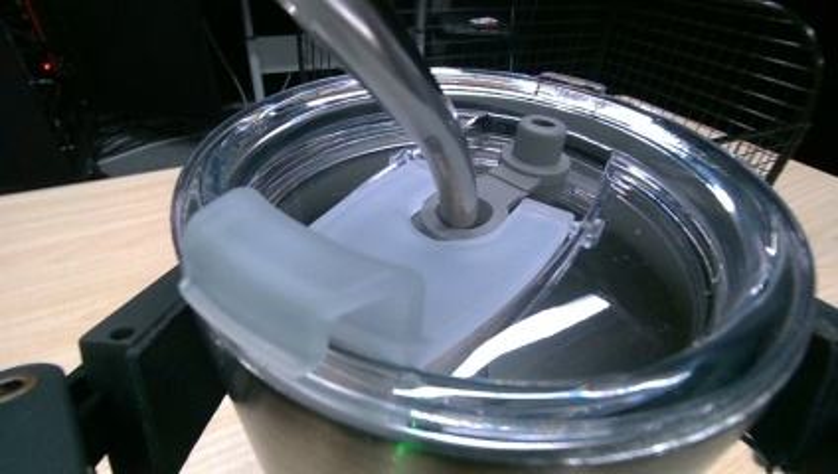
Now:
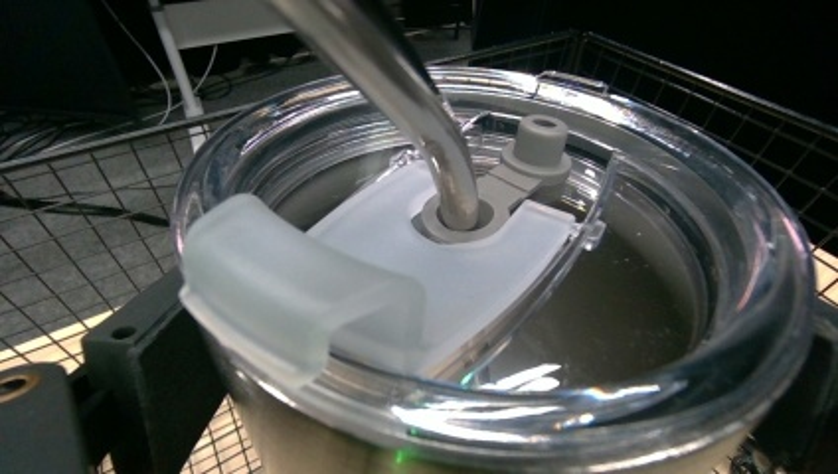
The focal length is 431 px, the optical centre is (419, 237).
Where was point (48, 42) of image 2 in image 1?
[166, 57]
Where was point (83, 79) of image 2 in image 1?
[185, 89]
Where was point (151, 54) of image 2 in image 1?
[237, 75]
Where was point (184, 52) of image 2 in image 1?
[266, 76]
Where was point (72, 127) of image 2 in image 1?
[161, 131]
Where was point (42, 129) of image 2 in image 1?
[137, 132]
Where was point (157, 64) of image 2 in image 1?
[240, 83]
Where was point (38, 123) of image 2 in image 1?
[134, 127]
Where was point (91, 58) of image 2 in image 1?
[197, 71]
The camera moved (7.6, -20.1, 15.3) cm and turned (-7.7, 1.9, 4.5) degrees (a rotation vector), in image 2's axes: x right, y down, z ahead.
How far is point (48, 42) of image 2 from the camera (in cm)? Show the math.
Match in image 1: (166, 57)
Lens distortion: small
Without the rotation = (166, 57) rotated by (7.7, -1.9, -4.5) degrees = (111, 3)
Parallax in x = 111 − 48 = 63 px
Pixels from centre = 111 − 419 = -308 px
Depth = (focal length × move right − pixels from centre × move ahead) / parallax = (431 × 7.6 − (-308) × 15.3) / 63 = (3275.6 − (-4712.4)) / 63 = 7988 / 63 = 126.8 cm
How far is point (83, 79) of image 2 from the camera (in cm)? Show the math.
Match in image 1: (185, 89)
Lens distortion: small
Without the rotation = (185, 89) rotated by (7.7, -1.9, -4.5) degrees = (138, 38)
Parallax in x = 138 − 83 = 55 px
Pixels from centre = 138 − 419 = -281 px
Depth = (focal length × move right − pixels from centre × move ahead) / parallax = (431 × 7.6 − (-281) × 15.3) / 55 = (3275.6 − (-4299.3)) / 55 = 7574.9 / 55 = 137.7 cm
